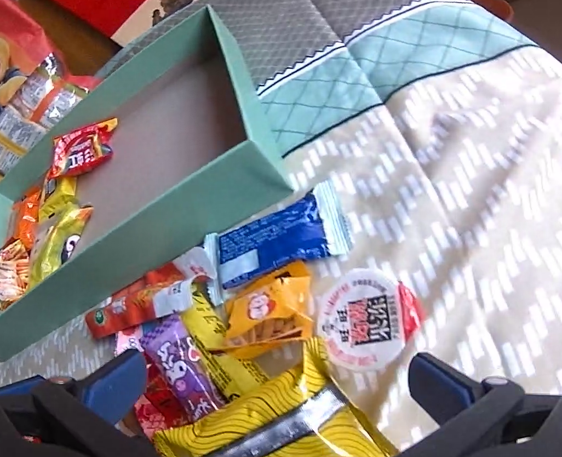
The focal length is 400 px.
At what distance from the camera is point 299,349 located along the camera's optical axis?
8.21 inches

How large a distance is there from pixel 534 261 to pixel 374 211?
0.10m

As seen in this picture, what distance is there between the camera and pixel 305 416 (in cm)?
16.5

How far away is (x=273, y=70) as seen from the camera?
13.65 inches

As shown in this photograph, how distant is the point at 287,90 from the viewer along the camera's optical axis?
32.4 cm

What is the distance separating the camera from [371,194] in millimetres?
241

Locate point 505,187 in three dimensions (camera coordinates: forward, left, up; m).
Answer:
(0.197, -0.121, 0.024)

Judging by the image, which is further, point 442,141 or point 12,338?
point 12,338

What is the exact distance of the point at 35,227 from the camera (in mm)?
420

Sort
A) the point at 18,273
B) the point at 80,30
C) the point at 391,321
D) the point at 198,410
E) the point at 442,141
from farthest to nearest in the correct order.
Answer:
the point at 80,30, the point at 18,273, the point at 442,141, the point at 198,410, the point at 391,321

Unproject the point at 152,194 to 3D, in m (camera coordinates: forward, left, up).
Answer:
(0.342, 0.111, 0.031)

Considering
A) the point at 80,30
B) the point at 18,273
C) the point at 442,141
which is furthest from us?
the point at 80,30

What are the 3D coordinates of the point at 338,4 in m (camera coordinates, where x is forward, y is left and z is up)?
(0.352, -0.056, 0.218)

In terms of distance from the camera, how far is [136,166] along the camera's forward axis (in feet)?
1.24

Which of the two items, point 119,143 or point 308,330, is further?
point 119,143

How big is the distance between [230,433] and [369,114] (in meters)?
0.22

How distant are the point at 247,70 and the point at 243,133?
0.262 ft

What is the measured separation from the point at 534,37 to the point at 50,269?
1126 mm

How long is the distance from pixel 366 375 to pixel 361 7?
0.31m

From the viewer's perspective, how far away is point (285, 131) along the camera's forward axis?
11.93 inches

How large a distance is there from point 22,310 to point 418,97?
354 millimetres

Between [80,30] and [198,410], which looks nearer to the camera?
[198,410]

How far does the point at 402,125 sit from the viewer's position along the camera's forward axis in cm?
25.2
